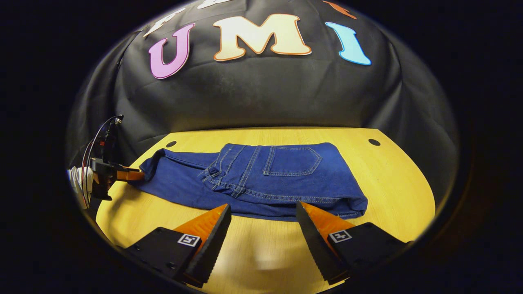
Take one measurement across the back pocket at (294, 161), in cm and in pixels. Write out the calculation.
True size ≈ 12.2 cm
Edges: (266, 160), (319, 162)
Size in pixels = sqrt((319 - 266)^2 + (162 - 160)^2) = 53 px
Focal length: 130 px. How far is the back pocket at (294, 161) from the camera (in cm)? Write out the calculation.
Depth = focal length * true size / size in pixels = 130 * 12.2 / 53 = 29.9 cm
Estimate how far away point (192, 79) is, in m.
0.41
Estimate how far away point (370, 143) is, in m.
0.38
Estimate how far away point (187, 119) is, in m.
0.54
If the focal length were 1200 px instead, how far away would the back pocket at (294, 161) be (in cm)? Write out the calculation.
Depth = focal length * true size / size in pixels = 1200 * 12.2 / 53 = 276.2 cm
